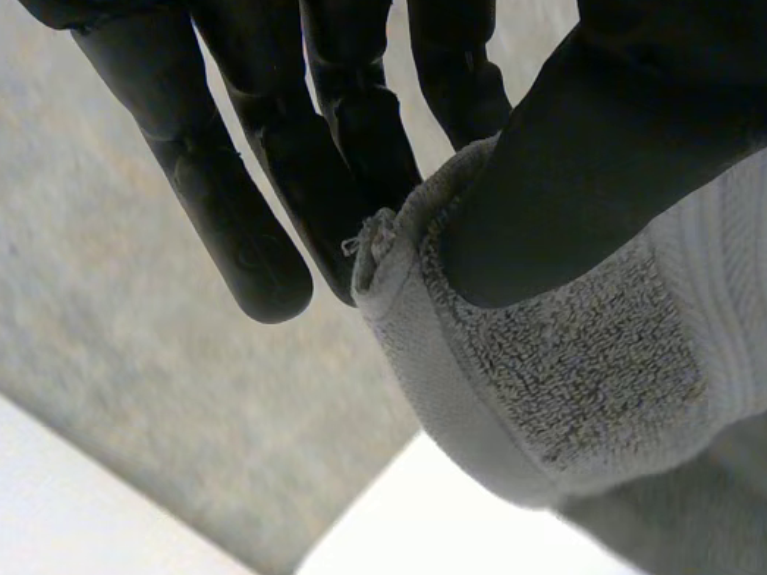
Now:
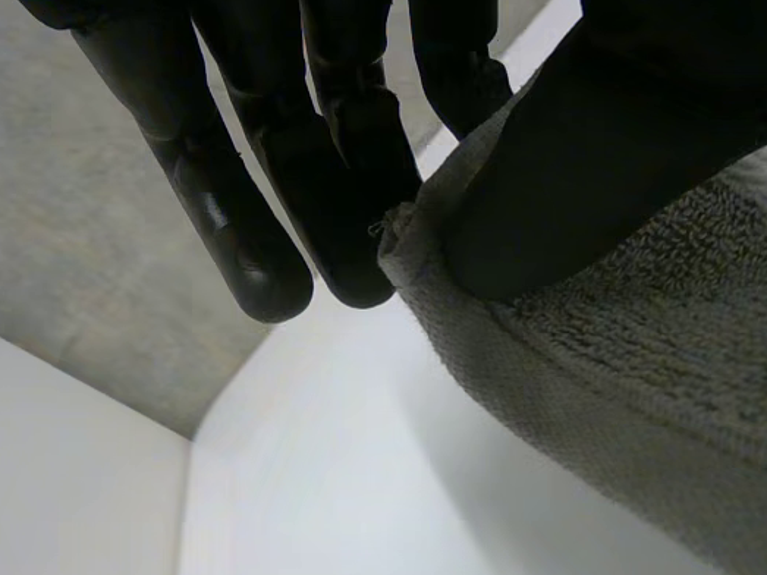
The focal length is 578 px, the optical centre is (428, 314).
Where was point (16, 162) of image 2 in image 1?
[188, 377]
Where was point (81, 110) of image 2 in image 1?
[237, 341]
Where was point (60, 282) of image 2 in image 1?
[203, 462]
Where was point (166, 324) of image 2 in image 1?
[274, 496]
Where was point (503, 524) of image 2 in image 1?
out of view
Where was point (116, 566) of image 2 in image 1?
out of view
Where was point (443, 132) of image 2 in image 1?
hidden
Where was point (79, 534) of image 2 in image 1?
out of view
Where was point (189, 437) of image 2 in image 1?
out of view
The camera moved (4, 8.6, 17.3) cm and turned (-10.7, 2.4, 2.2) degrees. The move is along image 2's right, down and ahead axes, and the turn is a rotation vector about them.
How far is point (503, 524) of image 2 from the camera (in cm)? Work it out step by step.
Match in image 1: out of view, so can't triangulate
Estimated depth ≈ 22.6 cm
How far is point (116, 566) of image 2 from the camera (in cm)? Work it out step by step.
Match in image 1: out of view, so can't triangulate
Estimated depth ≈ 37.7 cm
